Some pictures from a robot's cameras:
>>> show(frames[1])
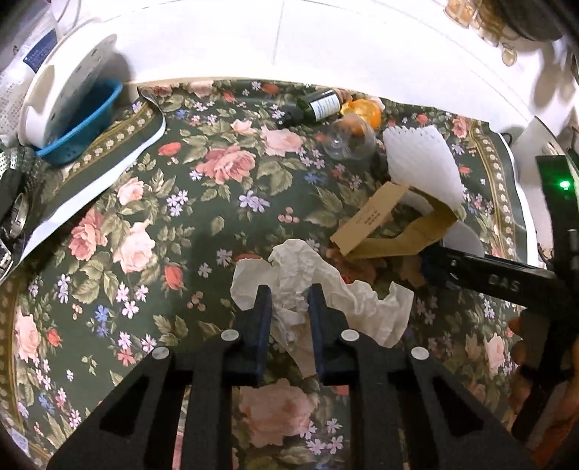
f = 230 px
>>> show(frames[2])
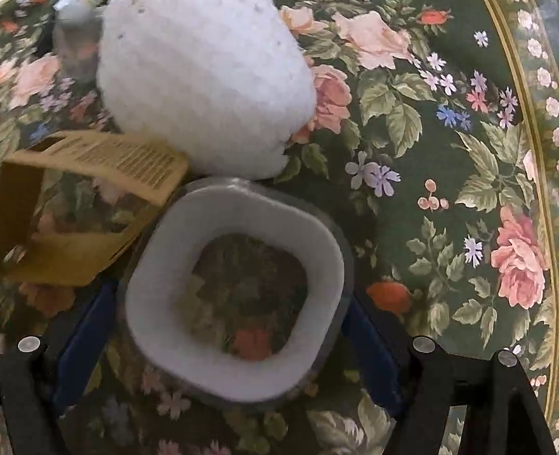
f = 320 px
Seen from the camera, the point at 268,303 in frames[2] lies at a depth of 14.2 cm.
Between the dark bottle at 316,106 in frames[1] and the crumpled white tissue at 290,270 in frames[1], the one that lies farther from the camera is the dark bottle.
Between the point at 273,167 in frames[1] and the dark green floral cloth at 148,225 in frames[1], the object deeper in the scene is the point at 273,167 in frames[1].
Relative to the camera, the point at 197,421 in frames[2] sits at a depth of 12.9 cm.
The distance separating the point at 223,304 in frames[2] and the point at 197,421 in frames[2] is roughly 6.0 cm.
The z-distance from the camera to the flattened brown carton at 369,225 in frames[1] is 18.1 cm.
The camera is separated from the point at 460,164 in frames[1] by 30.6 cm.
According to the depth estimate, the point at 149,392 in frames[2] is 13.2 cm from the camera.
